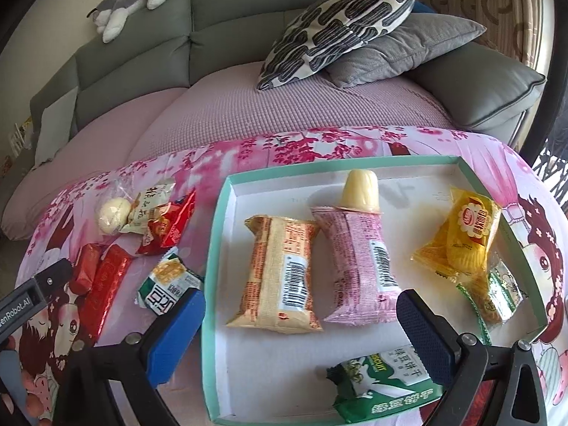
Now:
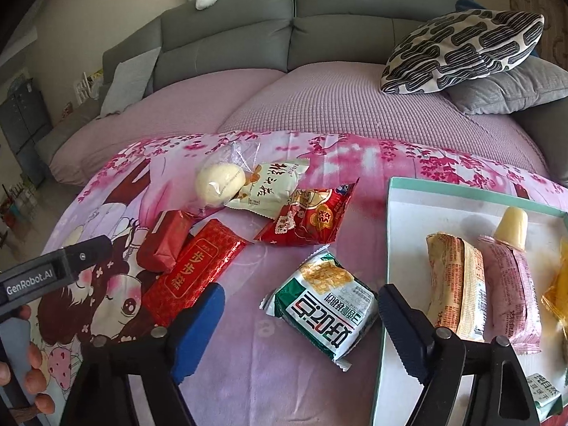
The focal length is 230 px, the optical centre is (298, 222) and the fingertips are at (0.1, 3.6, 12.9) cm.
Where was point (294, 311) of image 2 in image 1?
[149, 301]
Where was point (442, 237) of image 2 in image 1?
[258, 220]
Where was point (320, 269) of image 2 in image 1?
[167, 266]
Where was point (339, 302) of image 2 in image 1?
[177, 289]
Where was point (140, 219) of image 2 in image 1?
[71, 257]
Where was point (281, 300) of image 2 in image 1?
[142, 295]
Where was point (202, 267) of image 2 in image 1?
[108, 283]
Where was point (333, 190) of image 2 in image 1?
[171, 203]
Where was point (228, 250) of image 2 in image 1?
[120, 266]
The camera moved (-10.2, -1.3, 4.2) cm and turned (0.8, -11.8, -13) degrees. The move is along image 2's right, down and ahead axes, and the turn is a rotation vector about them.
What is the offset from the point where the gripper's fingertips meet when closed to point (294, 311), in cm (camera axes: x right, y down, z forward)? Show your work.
Same point in image 1: (149, 301)
Lens distortion: too large to triangulate
Depth ≈ 13.9 cm
Right of the camera ≈ -0.3 cm
Down from the camera ≈ 5.7 cm
From the fingertips = (right, down, depth) − fingertips = (-0.3, 5.7, 13.9) − (0.1, 3.6, 12.9) = (-0.4, 2.1, 1.0) cm
Between the fingers? no
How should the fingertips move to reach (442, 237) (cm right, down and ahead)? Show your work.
Same point in image 1: (258, 220)
Lens distortion: too large to triangulate
Depth ≈ 14.8 cm
Right of the camera ≈ 10.8 cm
Down from the camera ≈ 1.1 cm
From the fingertips = (right, down, depth) − fingertips = (10.8, 1.1, 14.8) − (0.1, 3.6, 12.9) = (10.7, -2.5, 1.9) cm
Between the fingers? no
